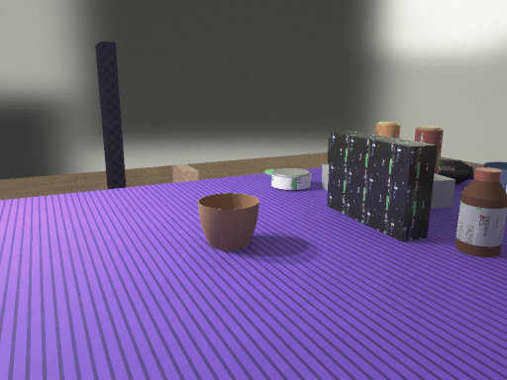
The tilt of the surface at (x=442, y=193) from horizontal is 90 degrees.
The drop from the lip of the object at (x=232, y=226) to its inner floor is 5.7cm.
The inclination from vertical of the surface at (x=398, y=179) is 0 degrees.
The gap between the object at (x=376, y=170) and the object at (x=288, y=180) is 11.5cm.
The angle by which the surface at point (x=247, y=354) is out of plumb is 90 degrees.
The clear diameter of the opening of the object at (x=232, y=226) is 8.2cm.
